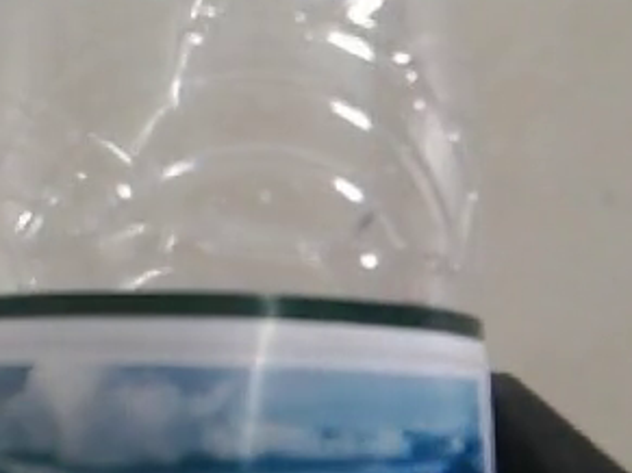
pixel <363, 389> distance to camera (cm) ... 8.7
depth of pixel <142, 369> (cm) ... 8.2
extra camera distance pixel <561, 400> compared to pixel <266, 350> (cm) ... 21.4
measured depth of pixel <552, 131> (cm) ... 37.2
